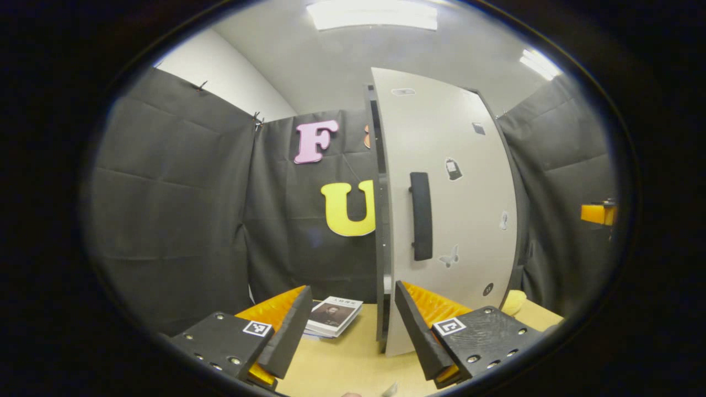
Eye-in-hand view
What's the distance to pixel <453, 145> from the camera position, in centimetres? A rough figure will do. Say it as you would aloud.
thirty-seven centimetres
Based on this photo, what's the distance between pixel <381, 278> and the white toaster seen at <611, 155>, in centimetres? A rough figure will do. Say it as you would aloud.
not visible
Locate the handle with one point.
<421, 216>
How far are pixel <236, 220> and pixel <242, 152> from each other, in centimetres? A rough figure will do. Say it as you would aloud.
fifty-four centimetres
